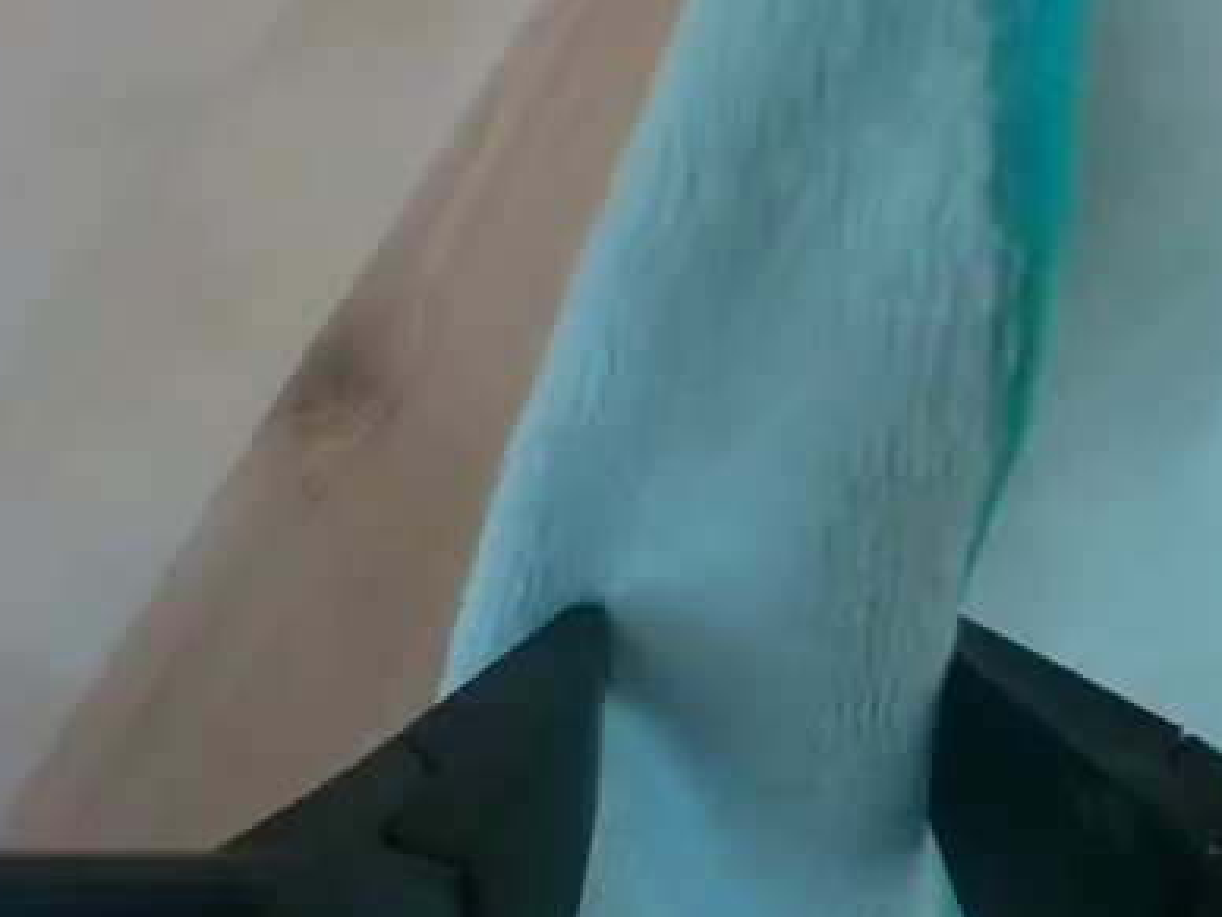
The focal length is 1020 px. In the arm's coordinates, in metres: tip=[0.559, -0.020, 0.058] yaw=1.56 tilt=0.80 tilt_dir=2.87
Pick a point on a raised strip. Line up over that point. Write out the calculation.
Raised strip: pixel (782, 464)
Going straight down, the gripper lands at: (758, 642)
Error right in the picture ≈ -0.003 m
Error up in the picture ≈ 0.013 m
Picture right, in the arm's axes = (cos(yaw), sin(yaw)) = (cos(1.56), sin(1.56)) = (0.011, 1.000)
Picture up, in the arm's axes = (-sin(yaw), cos(yaw)) = (-1.000, 0.011)
Move = error right * picture right + error up * picture up = -0.003 * (0.011, 1.000) + 0.013 * (-1.000, 0.011) = (-0.013, -0.003) m
New position = tip + move = (0.559, -0.020) + (-0.013, -0.003) = (0.546, -0.023) m
Length of the move = sqrt((-0.013)^2 + (-0.003)^2) = 0.013 m
Lined up already (within 0.02 m)? 0.013 < 0.02, so yes
